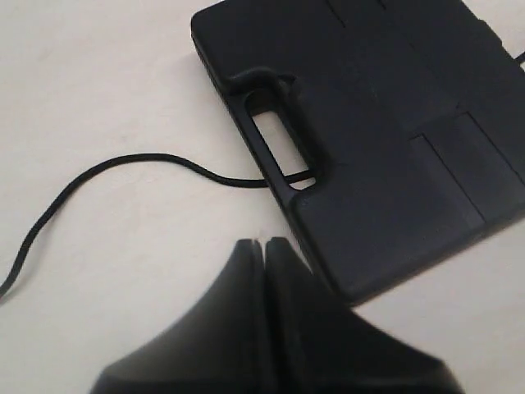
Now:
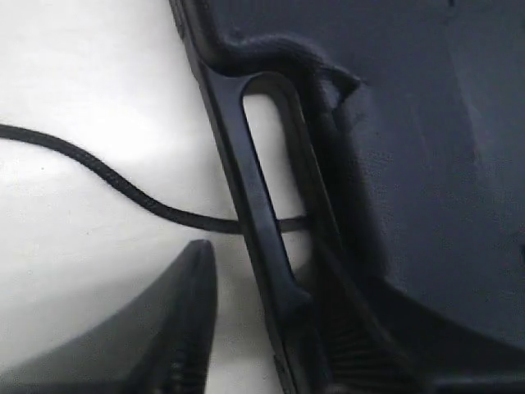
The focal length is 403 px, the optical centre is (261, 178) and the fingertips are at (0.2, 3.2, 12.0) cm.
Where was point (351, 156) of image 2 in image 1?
[300, 110]
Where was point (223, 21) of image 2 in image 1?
[223, 68]
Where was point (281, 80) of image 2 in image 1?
[264, 91]
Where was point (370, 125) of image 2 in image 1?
[305, 93]
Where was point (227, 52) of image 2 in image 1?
[230, 84]
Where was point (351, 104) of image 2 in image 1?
[294, 87]
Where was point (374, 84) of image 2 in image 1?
[303, 74]
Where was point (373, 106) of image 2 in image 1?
[305, 84]
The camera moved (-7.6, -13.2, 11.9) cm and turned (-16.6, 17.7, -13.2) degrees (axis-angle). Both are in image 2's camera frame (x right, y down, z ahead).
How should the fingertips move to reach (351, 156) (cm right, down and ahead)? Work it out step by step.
Same point in image 1: (300, 110)
Lens distortion: small
Corrected for the turn = (300, 110) rotated by (16.6, -17.7, 13.2) degrees = (203, -25)
Shift in y = -25 - 156 = -181 px
Pixels from centre = -25 - 178 = -203 px
Depth = (focal length * move down - pixels from centre * move ahead) / shift = (403 * (-13.2) - (-203) * 11.9) / (-181) = (-5319.6 - (-2415.7)) / (-181) = -2903.9 / (-181) = 16.0 cm
Right of the camera = (x - centre x) * depth / focal length = (351 - 261) * 16.0 / 403 = 3.6 cm
Down from the camera = (y - centre y) * depth / focal length = (156 - 178) * 16.0 / 403 = -0.9 cm
From the fingertips = (right, down, depth) - fingertips = (3.6, -0.9, 16.0) - (0.2, 3.2, 12.0) = (3.4, -4.1, 4.0) cm
Would the fingertips close on that exact spot? no
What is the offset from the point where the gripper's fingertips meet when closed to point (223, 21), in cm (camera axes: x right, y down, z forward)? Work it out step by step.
Same point in image 1: (223, 68)
Lens distortion: small
Corrected for the turn = (223, 68) rotated by (16.6, -17.7, 13.2) degrees = (123, -111)
Shift in y = -111 - 21 = -132 px
Pixels from centre = -111 - 178 = -289 px
Depth = (focal length * move down - pixels from centre * move ahead) / shift = (403 * (-13.2) - (-289) * 11.9) / (-132) = (-5319.6 - (-3439.1)) / (-132) = -1880.5 / (-132) = 14.2 cm
Right of the camera = (x - centre x) * depth / focal length = (223 - 261) * 14.2 / 403 = -1.3 cm
Down from the camera = (y - centre y) * depth / focal length = (21 - 178) * 14.2 / 403 = -5.5 cm
From the fingertips = (right, down, depth) - fingertips = (-1.3, -5.5, 14.2) - (0.2, 3.2, 12.0) = (-1.5, -8.7, 2.2) cm
Would the fingertips close on that exact spot? no
